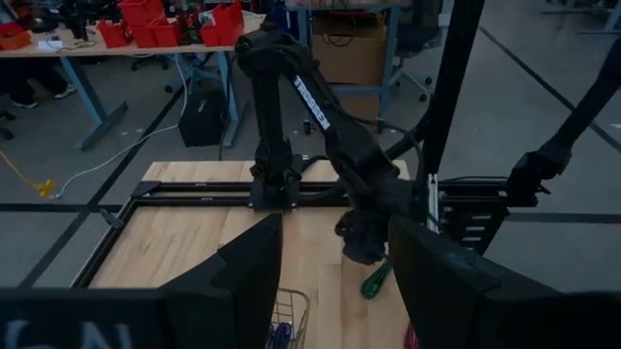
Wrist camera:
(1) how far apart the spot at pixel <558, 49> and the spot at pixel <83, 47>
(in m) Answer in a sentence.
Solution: The spot at pixel <558, 49> and the spot at pixel <83, 47> are 5.131 metres apart.
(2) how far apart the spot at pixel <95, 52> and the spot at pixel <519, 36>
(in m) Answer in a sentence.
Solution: The spot at pixel <95, 52> and the spot at pixel <519, 36> are 5.104 metres apart.
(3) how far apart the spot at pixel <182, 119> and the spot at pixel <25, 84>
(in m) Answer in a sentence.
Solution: The spot at pixel <182, 119> and the spot at pixel <25, 84> are 2.303 metres apart.
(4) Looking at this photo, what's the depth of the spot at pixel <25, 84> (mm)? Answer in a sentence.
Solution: The spot at pixel <25, 84> sits 3354 millimetres from the camera.
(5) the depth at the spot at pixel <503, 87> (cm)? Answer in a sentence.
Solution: From the lens, the spot at pixel <503, 87> is about 324.6 centimetres away.
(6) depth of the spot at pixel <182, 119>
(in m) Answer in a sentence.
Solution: The spot at pixel <182, 119> sits 2.488 metres from the camera.
